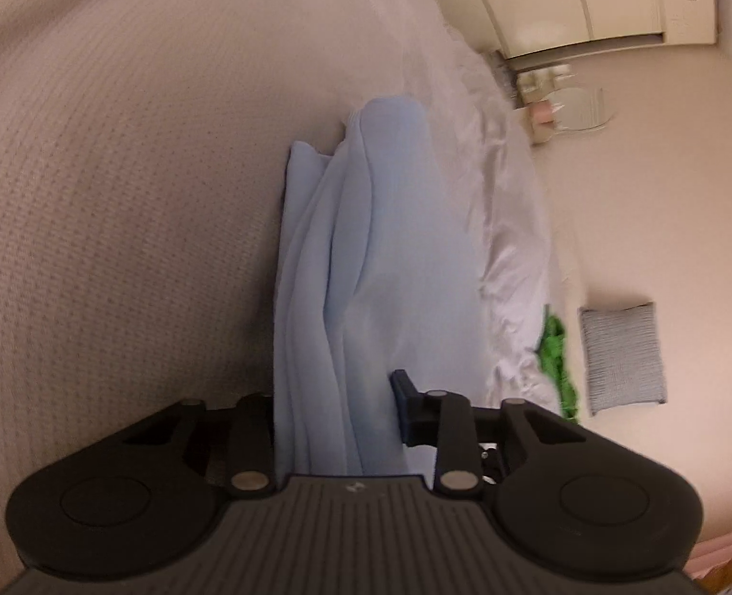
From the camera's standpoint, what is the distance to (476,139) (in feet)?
1.983

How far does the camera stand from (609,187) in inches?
52.09

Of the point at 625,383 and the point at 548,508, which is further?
the point at 625,383

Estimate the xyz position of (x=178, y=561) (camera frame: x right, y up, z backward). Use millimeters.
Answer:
(-29, -41, -39)

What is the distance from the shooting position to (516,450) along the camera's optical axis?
0.074 meters

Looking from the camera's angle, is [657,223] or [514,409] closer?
[514,409]

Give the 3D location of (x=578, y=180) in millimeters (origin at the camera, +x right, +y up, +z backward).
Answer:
(981, 539, -1387)

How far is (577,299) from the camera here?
1193 millimetres

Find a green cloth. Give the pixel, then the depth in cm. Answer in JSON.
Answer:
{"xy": [558, 359], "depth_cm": 94.2}

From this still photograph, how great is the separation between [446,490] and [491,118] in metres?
0.861

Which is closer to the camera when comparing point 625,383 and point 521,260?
point 521,260

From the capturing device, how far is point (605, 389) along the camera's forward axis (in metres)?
1.131

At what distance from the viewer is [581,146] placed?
141.3cm

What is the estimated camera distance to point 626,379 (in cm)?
110.8

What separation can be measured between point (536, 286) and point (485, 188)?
0.868 ft

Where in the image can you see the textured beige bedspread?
[124, 201]

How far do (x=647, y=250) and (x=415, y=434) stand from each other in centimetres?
165.1

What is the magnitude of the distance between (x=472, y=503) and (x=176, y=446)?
6.3cm

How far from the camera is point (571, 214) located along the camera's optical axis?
1.363 meters
